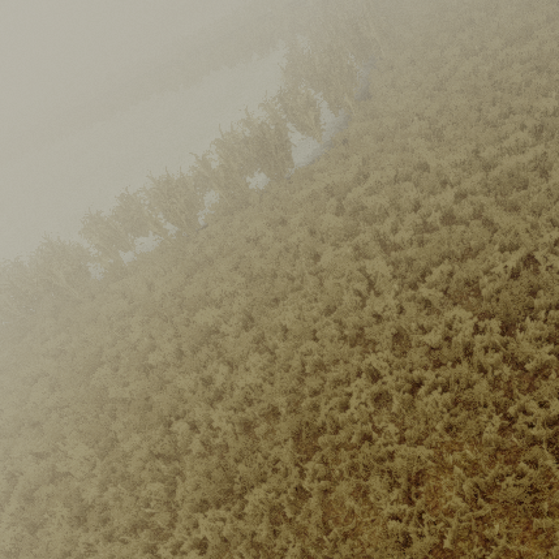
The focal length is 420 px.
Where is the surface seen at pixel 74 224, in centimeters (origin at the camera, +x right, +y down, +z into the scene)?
(-1203, -309, 2586)

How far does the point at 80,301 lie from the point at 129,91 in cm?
2776

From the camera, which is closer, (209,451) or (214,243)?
(209,451)

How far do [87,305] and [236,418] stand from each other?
29.7 ft

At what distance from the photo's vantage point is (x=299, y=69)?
2144 centimetres

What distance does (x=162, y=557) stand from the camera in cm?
710

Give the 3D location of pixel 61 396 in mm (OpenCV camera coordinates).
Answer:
(-6356, 3495, 12339)

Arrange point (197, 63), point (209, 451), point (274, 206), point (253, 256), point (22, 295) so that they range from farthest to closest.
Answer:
point (197, 63)
point (22, 295)
point (274, 206)
point (253, 256)
point (209, 451)

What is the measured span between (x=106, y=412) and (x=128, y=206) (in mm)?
9552

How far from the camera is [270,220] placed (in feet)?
44.8

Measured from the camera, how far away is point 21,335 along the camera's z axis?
16704mm

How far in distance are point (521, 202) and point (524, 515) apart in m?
6.94

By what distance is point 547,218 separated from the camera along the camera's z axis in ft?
28.5

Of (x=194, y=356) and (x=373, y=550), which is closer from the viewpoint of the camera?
(x=373, y=550)

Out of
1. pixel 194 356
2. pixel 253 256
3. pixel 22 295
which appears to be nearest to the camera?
pixel 194 356

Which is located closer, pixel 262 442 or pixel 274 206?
pixel 262 442

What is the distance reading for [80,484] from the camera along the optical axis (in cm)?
949

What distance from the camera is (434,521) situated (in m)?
5.90

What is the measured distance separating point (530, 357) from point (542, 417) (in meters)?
1.21

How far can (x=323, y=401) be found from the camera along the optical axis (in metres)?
7.68

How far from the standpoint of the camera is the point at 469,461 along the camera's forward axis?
6269 millimetres

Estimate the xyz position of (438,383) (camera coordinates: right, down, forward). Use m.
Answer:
(2.92, 1.92, 7.32)

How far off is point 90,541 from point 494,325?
898cm
